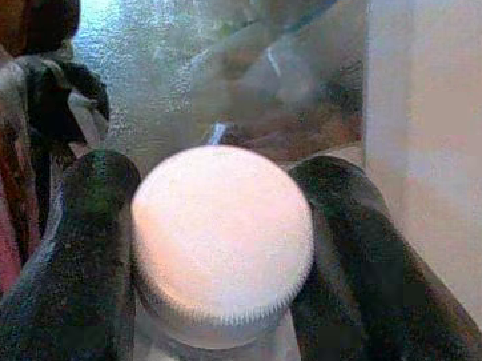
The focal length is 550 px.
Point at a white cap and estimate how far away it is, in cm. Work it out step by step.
Position in the image: (224, 236)
Edges: (222, 147), (222, 348)
Span in the image = 348 - 147 = 201 px
True span: about 3.1 cm
Depth = focal length * true span / span in the image = 550 * 3.1 / 201 = 8.5 cm
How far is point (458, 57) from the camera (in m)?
0.10
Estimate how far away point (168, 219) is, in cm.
8.2
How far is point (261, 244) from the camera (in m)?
0.08
